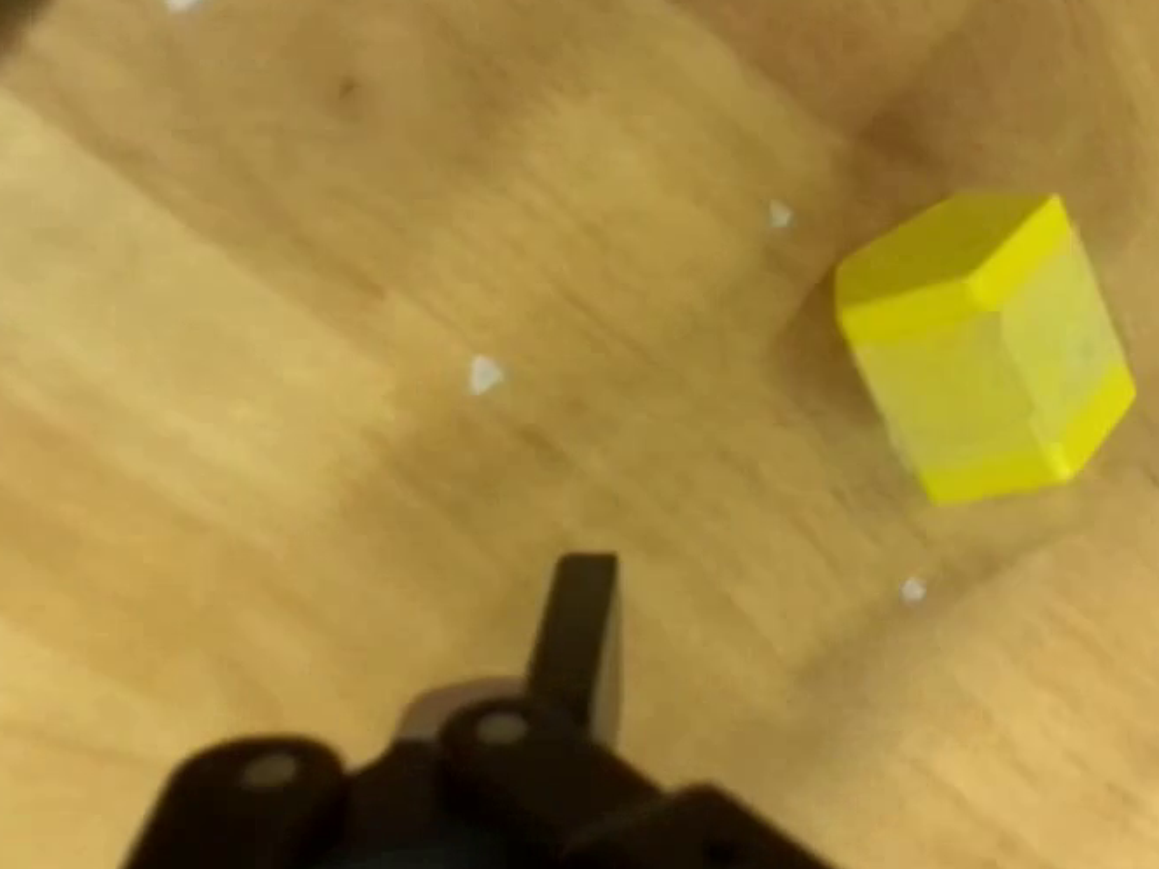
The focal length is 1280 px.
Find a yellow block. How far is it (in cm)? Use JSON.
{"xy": [985, 364], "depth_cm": 19.8}
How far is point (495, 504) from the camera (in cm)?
23.0
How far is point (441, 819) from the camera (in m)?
0.110
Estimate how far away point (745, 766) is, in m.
0.265
